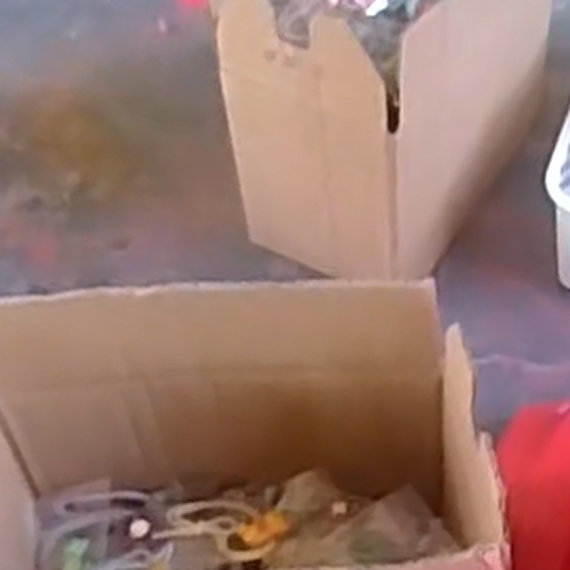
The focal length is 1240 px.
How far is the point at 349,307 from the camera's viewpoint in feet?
1.901

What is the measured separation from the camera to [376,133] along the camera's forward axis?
2.398 feet

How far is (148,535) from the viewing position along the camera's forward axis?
0.652m

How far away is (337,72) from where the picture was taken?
0.720 meters

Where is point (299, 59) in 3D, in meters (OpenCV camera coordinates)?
(0.009, -0.132, 0.733)

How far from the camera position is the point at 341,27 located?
70.0 centimetres

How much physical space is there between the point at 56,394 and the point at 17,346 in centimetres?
4.0

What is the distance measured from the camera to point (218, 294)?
0.578 metres

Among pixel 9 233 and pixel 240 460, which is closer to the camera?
pixel 240 460

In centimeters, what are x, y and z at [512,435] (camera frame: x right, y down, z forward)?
(13.4, 8.9, 72.7)

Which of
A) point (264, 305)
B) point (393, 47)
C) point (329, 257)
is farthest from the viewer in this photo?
point (329, 257)

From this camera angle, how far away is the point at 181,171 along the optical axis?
94.6cm

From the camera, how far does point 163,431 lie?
651 mm

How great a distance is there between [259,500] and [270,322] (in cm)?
12.2

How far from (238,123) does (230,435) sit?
24.1 cm

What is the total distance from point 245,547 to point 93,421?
0.101 meters

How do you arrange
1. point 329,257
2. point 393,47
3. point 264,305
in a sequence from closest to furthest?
1. point 264,305
2. point 393,47
3. point 329,257

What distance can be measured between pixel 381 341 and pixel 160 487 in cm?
16.4

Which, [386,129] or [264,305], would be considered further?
[386,129]

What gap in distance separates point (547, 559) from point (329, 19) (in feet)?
1.048

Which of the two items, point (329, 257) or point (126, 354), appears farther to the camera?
point (329, 257)

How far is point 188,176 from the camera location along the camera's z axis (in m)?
0.940

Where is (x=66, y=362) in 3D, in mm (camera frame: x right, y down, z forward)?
(-105, 38, 609)
